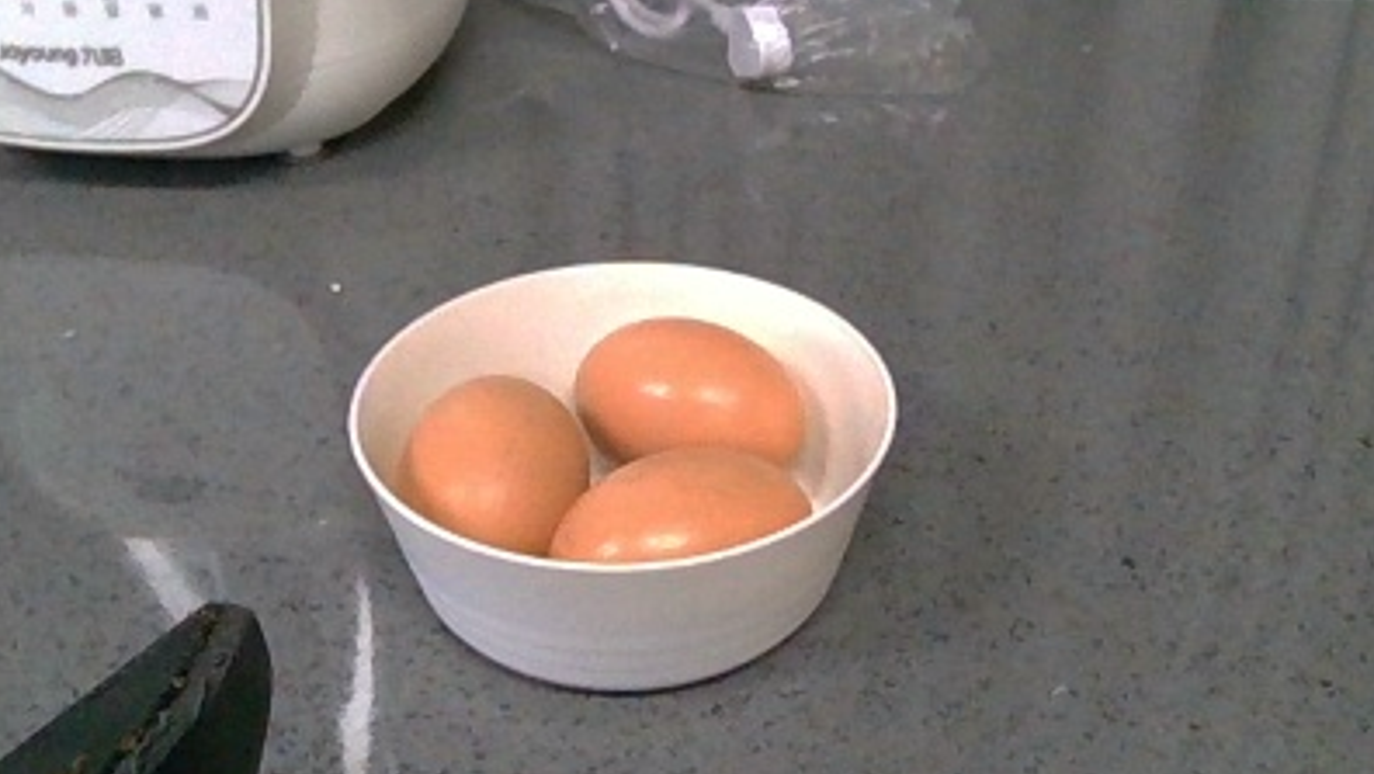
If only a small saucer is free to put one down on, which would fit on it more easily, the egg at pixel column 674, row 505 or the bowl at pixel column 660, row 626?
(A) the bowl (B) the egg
B
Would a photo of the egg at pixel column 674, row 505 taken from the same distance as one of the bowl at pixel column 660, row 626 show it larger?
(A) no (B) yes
A
